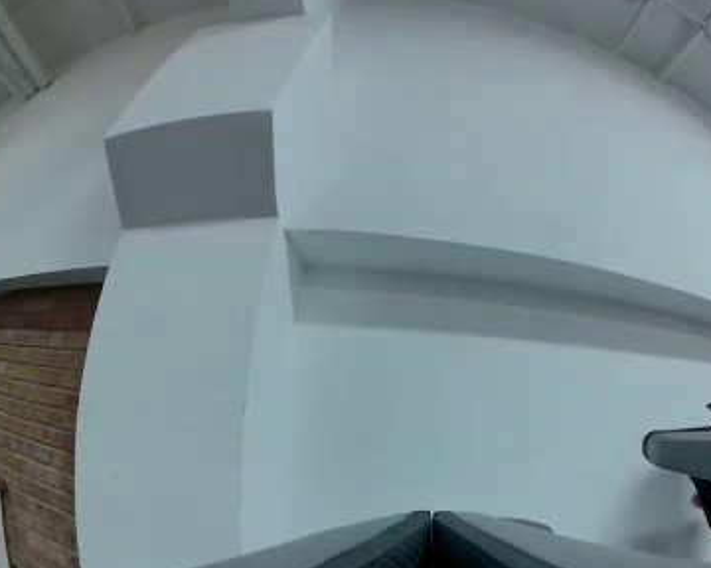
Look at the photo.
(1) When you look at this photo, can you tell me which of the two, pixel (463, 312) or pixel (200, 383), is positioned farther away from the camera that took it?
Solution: Pixel (463, 312)
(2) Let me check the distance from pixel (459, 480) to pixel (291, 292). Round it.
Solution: 22 in
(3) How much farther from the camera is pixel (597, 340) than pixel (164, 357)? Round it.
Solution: 5 in
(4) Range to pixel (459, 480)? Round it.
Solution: 21 in
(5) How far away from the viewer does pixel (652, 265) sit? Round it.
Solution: 22 in
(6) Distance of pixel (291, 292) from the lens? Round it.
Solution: 27 in
